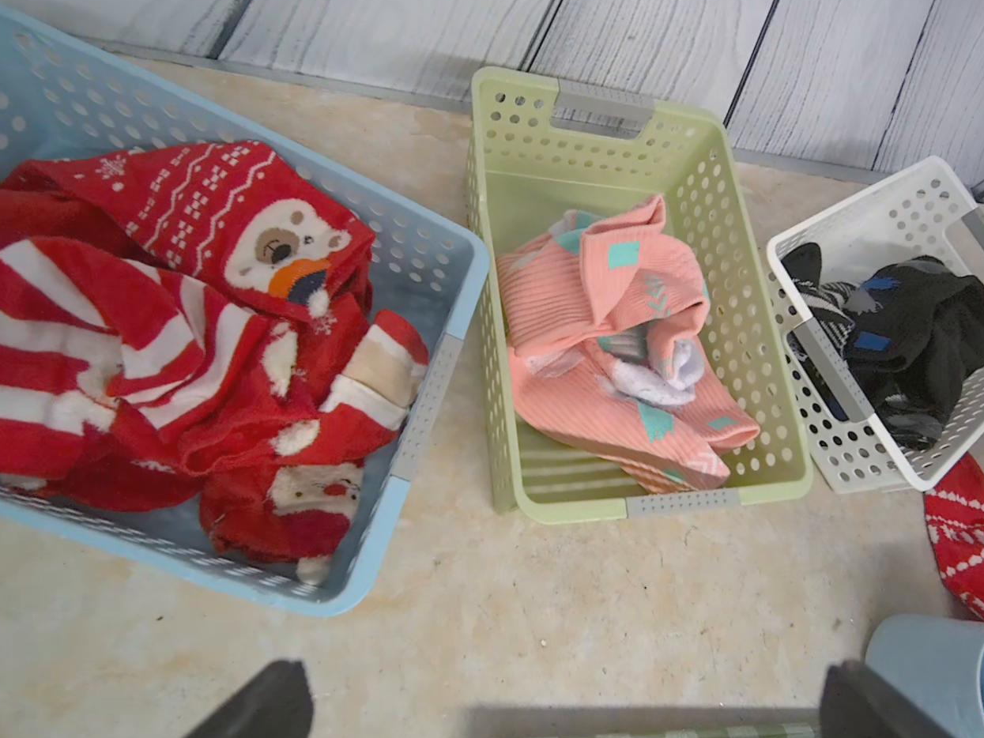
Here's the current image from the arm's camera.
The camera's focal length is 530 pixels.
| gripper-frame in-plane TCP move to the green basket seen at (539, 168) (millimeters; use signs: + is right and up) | (-8, 32) |
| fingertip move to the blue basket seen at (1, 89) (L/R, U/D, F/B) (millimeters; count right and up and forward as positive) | (-304, 88, 269) |
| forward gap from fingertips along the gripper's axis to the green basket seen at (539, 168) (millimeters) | 409 |
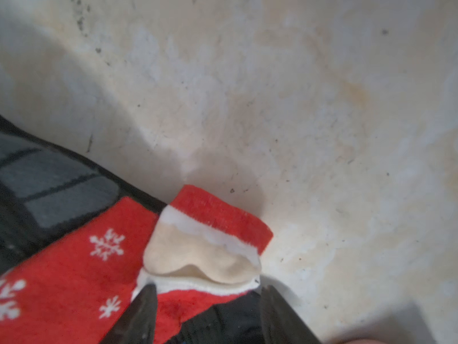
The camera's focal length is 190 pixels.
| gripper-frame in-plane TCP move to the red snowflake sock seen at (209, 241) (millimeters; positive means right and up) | (3, 23) |
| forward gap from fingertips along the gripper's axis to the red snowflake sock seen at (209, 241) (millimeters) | 8 |
